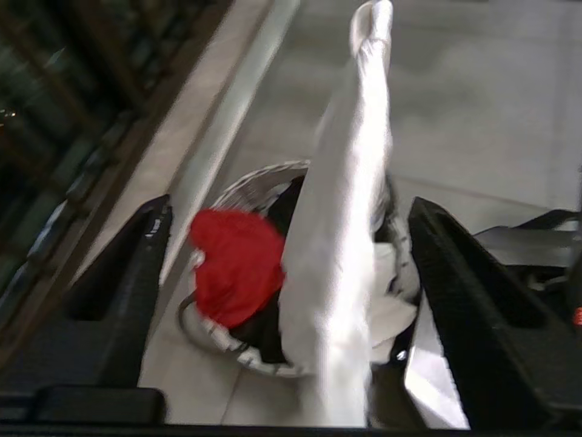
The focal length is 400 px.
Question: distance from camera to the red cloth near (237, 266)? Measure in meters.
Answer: 0.64 meters

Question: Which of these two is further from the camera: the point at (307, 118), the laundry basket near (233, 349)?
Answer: the point at (307, 118)

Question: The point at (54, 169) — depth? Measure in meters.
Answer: 0.67 meters

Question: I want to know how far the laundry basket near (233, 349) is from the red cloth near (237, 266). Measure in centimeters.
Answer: 13 centimeters

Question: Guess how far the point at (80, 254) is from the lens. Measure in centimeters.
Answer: 74 centimeters

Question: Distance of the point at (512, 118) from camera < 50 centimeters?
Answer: nope

